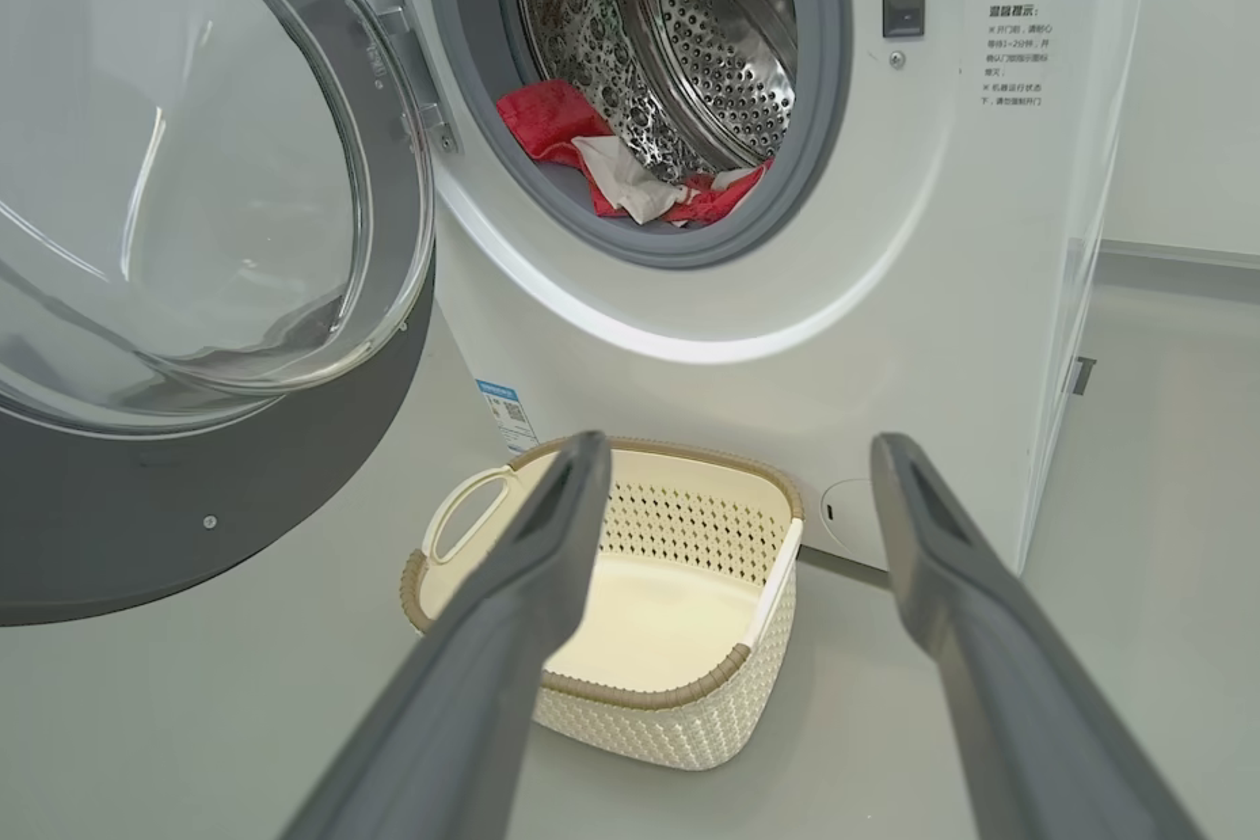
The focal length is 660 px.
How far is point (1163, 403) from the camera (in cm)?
71.0
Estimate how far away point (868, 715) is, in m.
0.48
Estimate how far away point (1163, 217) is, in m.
0.79
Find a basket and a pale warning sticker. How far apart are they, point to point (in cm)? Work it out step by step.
Basket: pixel (697, 620), depth ~ 56.6 cm
Pale warning sticker: pixel (1017, 34), depth ~ 29.9 cm
Gap across the image ~ 37.1 cm
Depth gap = 56.6 - 29.9 = 26.7 cm
Distance = sqrt(gap across the image**2 + depth gap**2) = sqrt(37.1**2 + 26.7**2) = 45.7 cm
